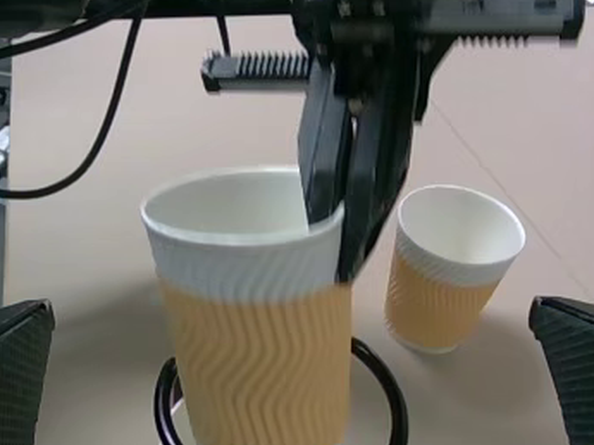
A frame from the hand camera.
(1) If the cup gets towed away from the middle of the image, which side goes first, right or left?
Solution: right
(2) For a grab at the centre of this view, which way would the grab be too far relative to the cup, left or right?
Solution: left
